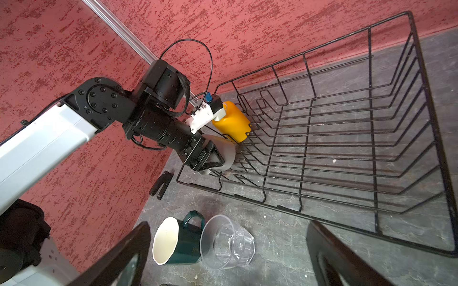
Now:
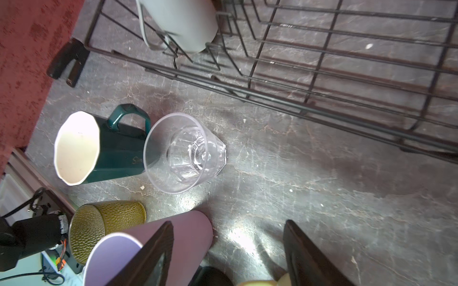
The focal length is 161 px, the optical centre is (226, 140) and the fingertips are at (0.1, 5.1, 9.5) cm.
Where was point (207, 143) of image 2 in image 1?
[241, 236]
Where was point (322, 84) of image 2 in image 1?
[311, 187]
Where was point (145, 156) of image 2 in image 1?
[201, 247]
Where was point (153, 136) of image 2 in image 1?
[205, 232]
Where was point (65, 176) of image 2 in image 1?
[157, 259]
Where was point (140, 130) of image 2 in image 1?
[197, 227]
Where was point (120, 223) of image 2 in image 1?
out of view
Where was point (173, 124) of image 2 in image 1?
[217, 222]
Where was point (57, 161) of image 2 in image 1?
[153, 249]
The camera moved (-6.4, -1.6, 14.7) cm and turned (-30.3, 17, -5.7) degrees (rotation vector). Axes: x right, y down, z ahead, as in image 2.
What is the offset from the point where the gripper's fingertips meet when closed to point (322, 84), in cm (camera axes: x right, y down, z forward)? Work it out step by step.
Match in image 1: (311, 187)
Lens distortion: small
With the camera's turn undone = (311, 187) rotated by (30.3, -17, 5.7) degrees = (255, 104)
Parallax in x = 255 - 322 = -67 px
Pixels from centre = 255 - 226 = 29 px
Depth = (focal length * move right - pixels from centre * move ahead) / parallax = (161 * (-6.4) - 29 * 14.7) / (-67) = (-1030.4 - 426.3) / (-67) = -1456.7 / (-67) = 21.7 cm
Right of the camera: about 13.0 cm
Down from the camera: about -7.0 cm
From the fingertips = (right, down, depth) - fingertips = (13.0, -7.0, 21.7) - (0.1, 5.1, 9.5) = (12.9, -12.1, 12.2) cm
Between the fingers? no
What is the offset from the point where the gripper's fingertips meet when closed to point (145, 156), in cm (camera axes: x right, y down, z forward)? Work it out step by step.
Match in image 1: (201, 247)
Lens distortion: small, but non-square pixels can throw off triangulation
Depth by eye: about 18.9 cm
Right of the camera = (x - centre x) * depth / focal length = (145 - 226) * 18.9 / 161 = -9.5 cm
Down from the camera = (y - centre y) * depth / focal length = (156 - 140) * 18.9 / 161 = 1.9 cm
From the fingertips = (right, down, depth) - fingertips = (-9.5, 1.9, 18.9) - (0.1, 5.1, 9.5) = (-9.6, -3.2, 9.4) cm
Between the fingers? no
